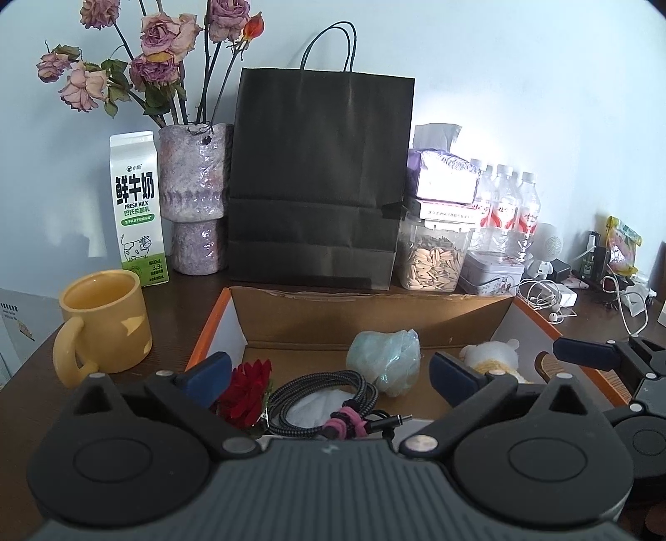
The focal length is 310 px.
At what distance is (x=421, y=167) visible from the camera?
398 millimetres

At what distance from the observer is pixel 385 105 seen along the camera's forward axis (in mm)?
387

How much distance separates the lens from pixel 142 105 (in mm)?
344

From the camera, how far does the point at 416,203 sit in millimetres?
411

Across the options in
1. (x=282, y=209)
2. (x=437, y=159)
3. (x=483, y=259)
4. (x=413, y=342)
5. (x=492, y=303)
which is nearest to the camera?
(x=413, y=342)

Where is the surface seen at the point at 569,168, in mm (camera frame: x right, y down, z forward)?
(550, -252, 528)

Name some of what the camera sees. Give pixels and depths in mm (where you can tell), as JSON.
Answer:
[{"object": "milk carton", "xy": [135, 207], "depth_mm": 374}, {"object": "seed jar", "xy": [433, 258], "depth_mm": 471}, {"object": "coiled braided cable", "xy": [322, 401]}, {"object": "open cardboard box", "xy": [370, 320], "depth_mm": 321}, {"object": "yellow mug", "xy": [104, 325], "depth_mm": 228}, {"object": "red fabric flower", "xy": [246, 393], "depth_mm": 200}]

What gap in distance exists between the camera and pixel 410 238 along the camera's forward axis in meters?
0.46

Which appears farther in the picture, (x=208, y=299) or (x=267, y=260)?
(x=267, y=260)

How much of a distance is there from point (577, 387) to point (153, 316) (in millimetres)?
421

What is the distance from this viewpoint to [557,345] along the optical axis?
0.19 m

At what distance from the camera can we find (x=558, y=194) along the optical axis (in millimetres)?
554

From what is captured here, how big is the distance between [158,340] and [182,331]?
3.3 centimetres

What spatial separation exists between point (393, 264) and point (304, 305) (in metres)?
0.21

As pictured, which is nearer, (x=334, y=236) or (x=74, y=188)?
(x=334, y=236)

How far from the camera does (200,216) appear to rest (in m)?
0.43

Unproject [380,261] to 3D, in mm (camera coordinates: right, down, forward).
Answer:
(76, -25, 473)

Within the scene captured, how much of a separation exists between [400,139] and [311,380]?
0.34m
